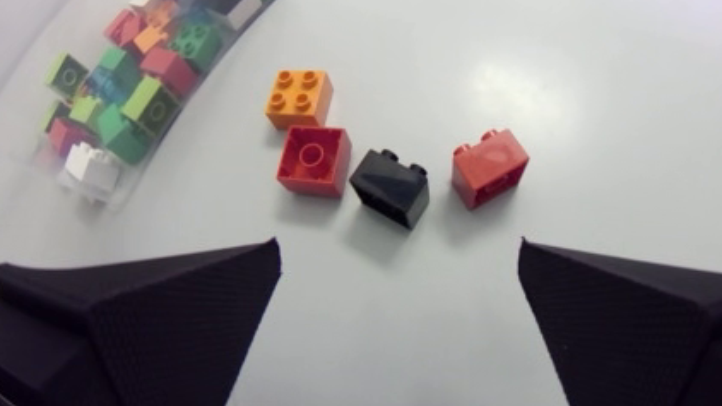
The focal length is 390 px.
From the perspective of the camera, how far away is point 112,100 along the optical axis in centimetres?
19.5

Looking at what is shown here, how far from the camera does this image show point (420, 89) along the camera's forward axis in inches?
8.81

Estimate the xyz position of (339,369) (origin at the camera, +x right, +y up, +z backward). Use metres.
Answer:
(-0.012, -0.084, -0.182)

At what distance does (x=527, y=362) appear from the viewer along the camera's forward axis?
0.164 meters

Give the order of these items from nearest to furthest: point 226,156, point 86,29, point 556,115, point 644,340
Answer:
point 644,340, point 86,29, point 556,115, point 226,156

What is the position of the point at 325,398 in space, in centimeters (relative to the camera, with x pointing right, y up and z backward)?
(-1.9, -9.9, -17.9)

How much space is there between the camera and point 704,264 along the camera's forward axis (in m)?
0.153

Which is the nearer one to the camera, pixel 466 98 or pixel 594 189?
pixel 594 189

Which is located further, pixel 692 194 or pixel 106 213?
pixel 106 213

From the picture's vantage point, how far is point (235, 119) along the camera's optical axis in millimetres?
244

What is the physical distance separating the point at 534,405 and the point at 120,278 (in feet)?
0.588

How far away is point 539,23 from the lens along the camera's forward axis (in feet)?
0.733

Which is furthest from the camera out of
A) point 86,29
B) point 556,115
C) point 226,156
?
point 226,156

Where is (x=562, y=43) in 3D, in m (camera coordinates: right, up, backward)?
(0.132, 0.103, -0.215)

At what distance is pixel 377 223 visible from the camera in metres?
0.202

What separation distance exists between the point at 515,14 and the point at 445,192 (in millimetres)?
141

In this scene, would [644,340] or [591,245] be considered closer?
[644,340]

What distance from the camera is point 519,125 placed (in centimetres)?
20.3

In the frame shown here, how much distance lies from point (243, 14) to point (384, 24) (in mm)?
109

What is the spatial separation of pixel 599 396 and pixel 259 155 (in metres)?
0.213

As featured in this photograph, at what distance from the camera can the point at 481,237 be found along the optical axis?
189mm

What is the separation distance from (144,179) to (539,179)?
255 millimetres

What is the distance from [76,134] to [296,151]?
0.448 feet
